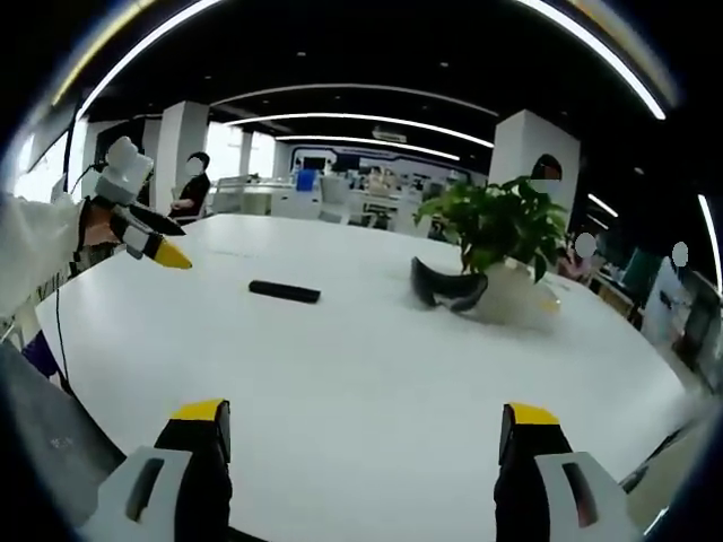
Report the depth value at pixel (180,285). (Unit: cm) Number only.
42.2

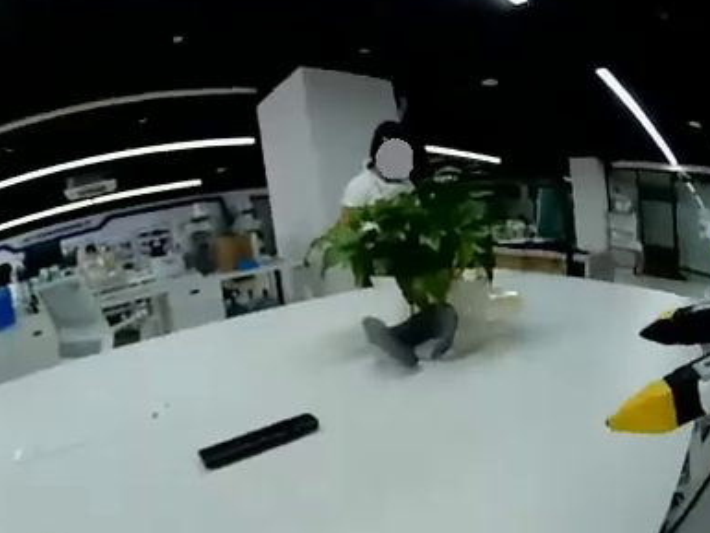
Report the depth value at pixel (248,296). (Unit: cm) Number only.
339.0

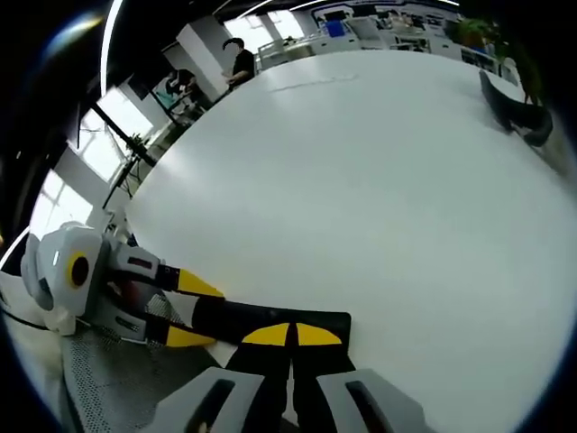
Report the depth value at pixel (443,181). (Unit: cm) Number only.
13.9

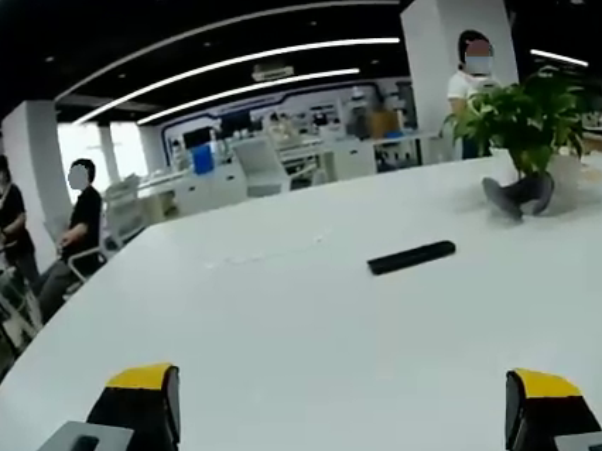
Report the depth value at pixel (256,98). (Unit: cm) Number only.
512.0

